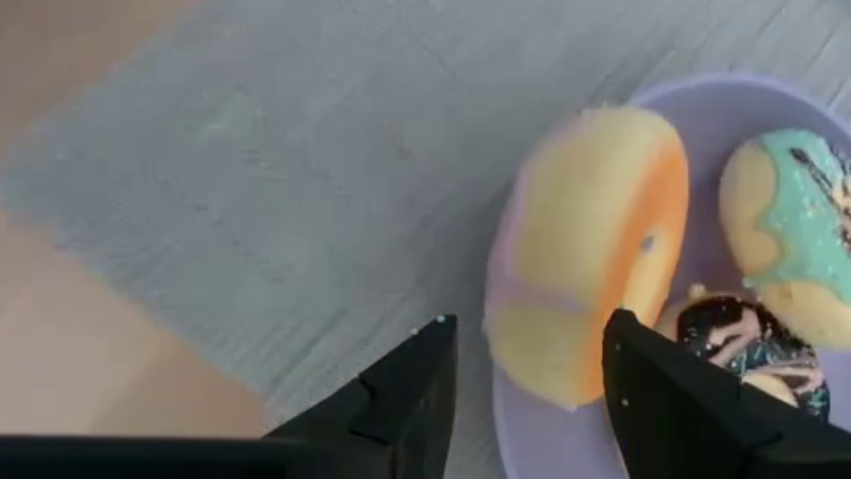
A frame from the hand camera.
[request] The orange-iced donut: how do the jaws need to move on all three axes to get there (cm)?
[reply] right: 1.7cm, up: 1.2cm, forward: 1.1cm
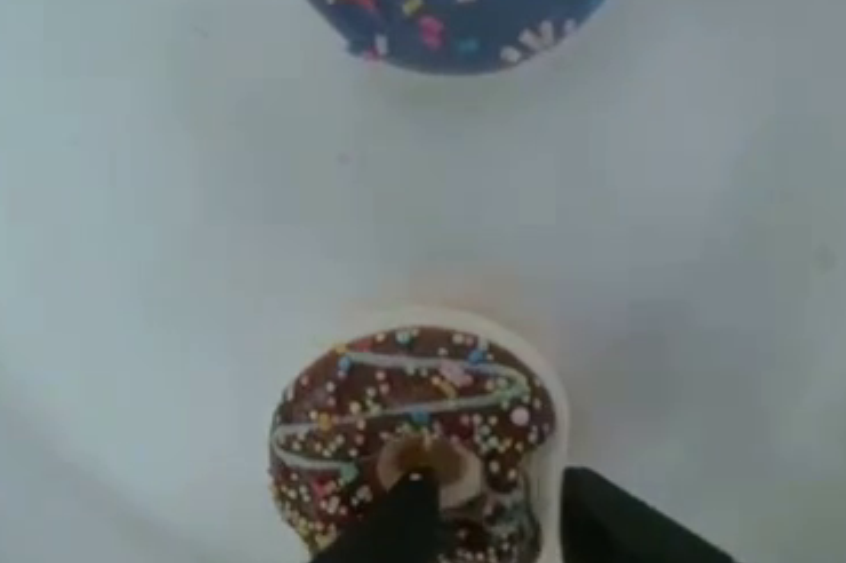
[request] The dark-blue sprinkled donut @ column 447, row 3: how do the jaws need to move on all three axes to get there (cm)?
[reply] left: 1.0cm, up: 6.6cm, back: 0.5cm
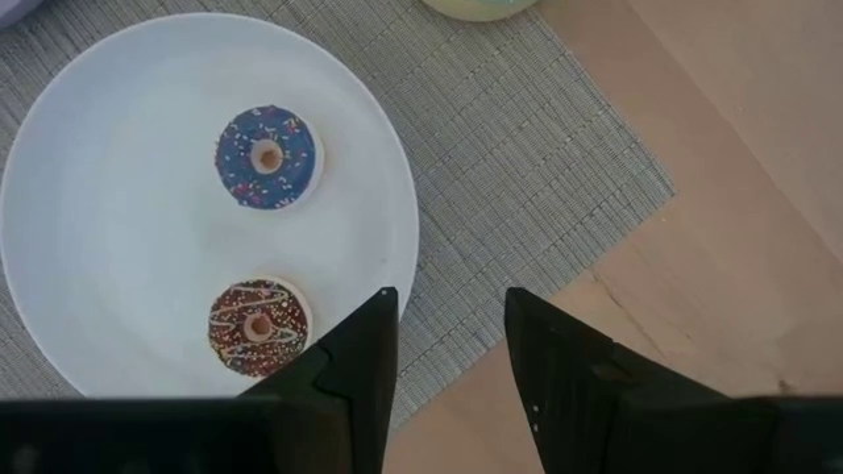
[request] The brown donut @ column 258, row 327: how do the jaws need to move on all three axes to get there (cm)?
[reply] left: 8.5cm, down: 5.1cm, forward: 7.3cm
